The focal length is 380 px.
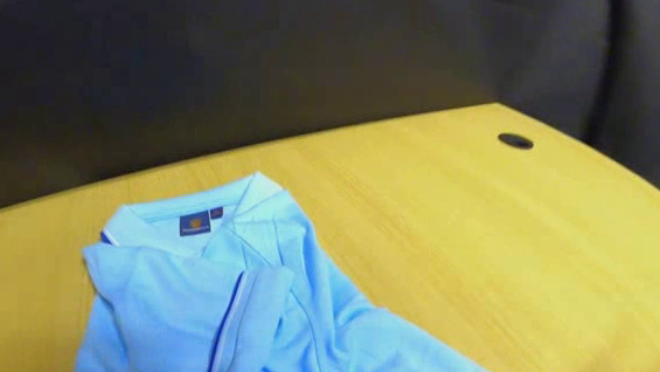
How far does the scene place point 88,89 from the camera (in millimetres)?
290

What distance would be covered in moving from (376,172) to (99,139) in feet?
0.977

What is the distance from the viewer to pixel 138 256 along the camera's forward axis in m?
0.279

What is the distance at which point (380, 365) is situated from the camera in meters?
0.187

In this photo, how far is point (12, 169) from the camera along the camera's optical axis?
0.295m

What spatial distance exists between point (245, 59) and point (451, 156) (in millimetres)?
266

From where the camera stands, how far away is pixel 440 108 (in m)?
0.567

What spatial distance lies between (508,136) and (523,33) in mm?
273

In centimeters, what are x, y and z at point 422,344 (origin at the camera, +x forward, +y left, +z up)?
(19.4, -5.8, -10.0)

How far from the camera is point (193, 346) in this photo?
0.635 ft

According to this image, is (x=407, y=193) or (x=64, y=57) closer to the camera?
(x=64, y=57)

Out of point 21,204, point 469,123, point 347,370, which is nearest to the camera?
point 347,370

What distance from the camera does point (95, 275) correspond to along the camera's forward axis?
254mm

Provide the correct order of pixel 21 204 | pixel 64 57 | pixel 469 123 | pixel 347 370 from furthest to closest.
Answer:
pixel 469 123
pixel 21 204
pixel 64 57
pixel 347 370

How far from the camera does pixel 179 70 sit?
33.0cm

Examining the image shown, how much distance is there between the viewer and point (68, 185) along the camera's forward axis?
352 mm

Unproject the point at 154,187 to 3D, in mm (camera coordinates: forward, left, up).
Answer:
(378, 192, 0)

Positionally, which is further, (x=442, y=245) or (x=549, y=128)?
(x=549, y=128)

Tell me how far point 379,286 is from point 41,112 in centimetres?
35.3

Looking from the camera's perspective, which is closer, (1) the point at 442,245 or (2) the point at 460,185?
(1) the point at 442,245

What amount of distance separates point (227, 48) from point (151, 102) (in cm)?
9.9

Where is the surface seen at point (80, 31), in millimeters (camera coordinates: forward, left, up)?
(247, 205, 163)

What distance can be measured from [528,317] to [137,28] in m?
0.413
